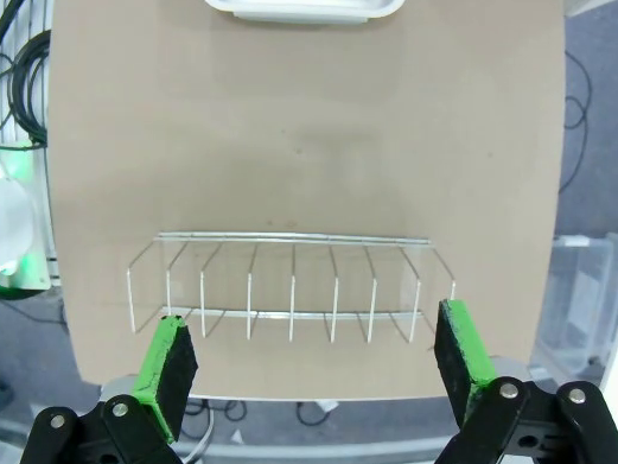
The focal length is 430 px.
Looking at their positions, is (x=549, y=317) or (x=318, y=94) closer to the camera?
(x=318, y=94)

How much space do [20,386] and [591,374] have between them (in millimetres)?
2537

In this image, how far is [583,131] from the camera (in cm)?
129.9

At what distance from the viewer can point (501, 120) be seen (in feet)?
1.42

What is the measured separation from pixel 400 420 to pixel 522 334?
1.28 m

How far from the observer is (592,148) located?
131.5 cm

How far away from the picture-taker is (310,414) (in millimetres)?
1583

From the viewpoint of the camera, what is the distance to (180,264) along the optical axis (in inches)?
18.28

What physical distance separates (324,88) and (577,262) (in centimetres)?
136.3

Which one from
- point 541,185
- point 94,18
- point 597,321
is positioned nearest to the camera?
point 94,18

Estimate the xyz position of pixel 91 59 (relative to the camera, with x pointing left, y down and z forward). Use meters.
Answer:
(0.242, -0.189, 0.409)

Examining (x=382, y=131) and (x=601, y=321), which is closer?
(x=382, y=131)

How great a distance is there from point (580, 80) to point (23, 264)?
5.543 ft

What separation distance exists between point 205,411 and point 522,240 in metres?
1.47

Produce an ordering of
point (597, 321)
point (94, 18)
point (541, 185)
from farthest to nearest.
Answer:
1. point (597, 321)
2. point (541, 185)
3. point (94, 18)

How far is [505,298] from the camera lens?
48.1cm

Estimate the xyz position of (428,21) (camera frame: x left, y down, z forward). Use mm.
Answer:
(-125, -222, 406)

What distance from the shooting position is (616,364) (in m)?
0.52

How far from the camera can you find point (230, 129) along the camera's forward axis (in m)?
0.43

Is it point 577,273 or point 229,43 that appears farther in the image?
point 577,273

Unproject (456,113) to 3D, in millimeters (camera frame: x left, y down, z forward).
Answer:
(-157, -126, 430)

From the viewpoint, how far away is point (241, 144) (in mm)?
435

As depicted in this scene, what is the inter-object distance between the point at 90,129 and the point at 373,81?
12.27 inches
